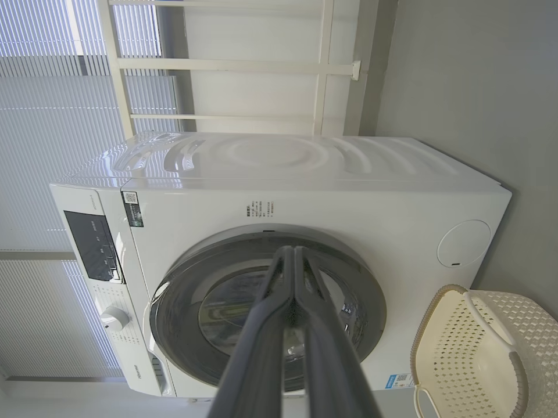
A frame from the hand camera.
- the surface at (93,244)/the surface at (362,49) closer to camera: The surface at (93,244).
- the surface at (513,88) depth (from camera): 49.1 centimetres.
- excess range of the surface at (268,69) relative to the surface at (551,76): 65.0 centimetres.
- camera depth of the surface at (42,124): 130.8 centimetres.
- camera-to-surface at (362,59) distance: 101.1 centimetres.
